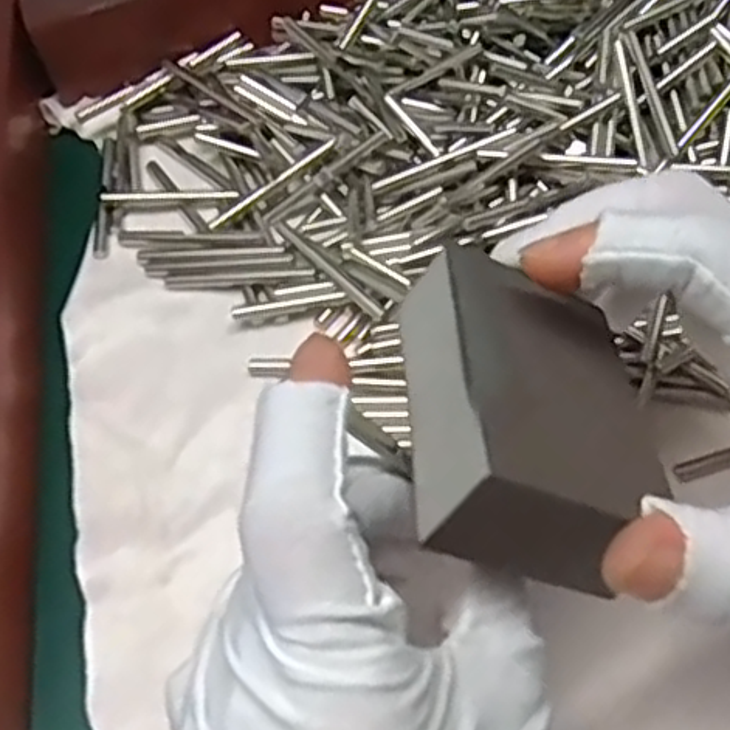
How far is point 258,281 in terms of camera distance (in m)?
0.327

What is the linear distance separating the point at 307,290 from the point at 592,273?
0.138m

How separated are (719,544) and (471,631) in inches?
2.09

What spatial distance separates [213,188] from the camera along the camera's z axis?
35.5 cm

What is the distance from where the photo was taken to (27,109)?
1.223 ft

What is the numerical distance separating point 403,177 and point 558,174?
0.053 m

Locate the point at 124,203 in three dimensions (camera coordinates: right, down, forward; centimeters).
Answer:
(-8.7, -5.9, 35.1)

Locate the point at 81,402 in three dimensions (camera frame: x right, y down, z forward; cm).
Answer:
(-9.0, 1.1, 31.7)

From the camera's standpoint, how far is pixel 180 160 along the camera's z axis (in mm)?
362

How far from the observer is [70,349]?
32.4 cm

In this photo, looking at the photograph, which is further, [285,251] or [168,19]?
[168,19]

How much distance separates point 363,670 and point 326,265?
17.3 centimetres

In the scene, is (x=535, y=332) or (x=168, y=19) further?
(x=168, y=19)

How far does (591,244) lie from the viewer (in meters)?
0.198

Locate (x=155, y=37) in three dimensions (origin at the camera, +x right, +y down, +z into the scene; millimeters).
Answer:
(-81, -127, 368)

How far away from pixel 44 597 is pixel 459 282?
158 millimetres

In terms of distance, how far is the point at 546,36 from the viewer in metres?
0.339

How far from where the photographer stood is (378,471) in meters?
0.208

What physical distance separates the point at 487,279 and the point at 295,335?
0.383 ft

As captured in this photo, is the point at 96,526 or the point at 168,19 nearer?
the point at 96,526

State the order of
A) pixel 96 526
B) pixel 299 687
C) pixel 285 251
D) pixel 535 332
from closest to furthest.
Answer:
pixel 299 687, pixel 535 332, pixel 96 526, pixel 285 251

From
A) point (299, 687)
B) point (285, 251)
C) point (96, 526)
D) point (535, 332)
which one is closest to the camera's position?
point (299, 687)

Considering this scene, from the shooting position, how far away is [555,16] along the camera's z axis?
1.119ft
